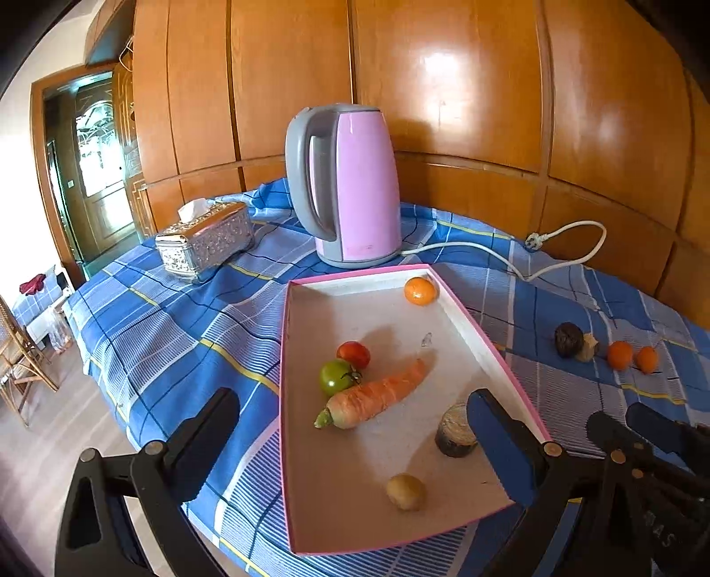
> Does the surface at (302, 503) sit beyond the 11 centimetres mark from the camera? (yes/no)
Yes.
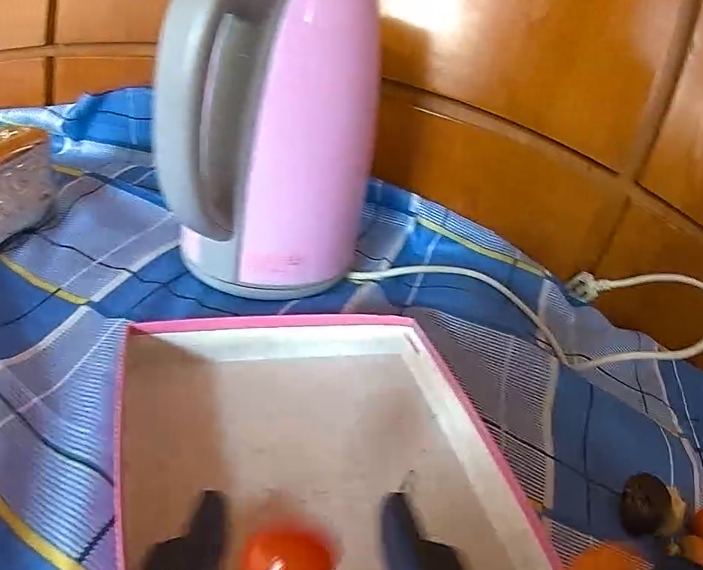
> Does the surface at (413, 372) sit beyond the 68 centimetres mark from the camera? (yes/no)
No.
